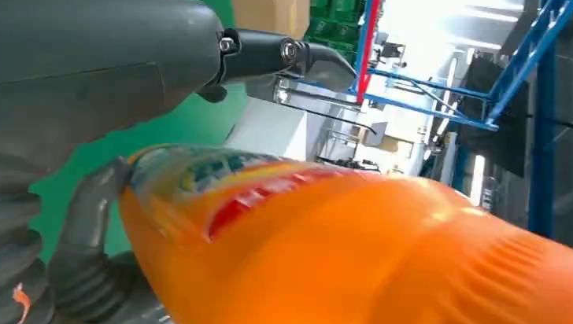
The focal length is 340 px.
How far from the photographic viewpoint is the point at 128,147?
53.3 centimetres

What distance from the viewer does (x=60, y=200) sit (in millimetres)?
440

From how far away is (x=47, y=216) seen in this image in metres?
0.428

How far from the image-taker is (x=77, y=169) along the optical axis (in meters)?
0.453

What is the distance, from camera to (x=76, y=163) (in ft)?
1.480

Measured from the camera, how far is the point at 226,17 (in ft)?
2.278
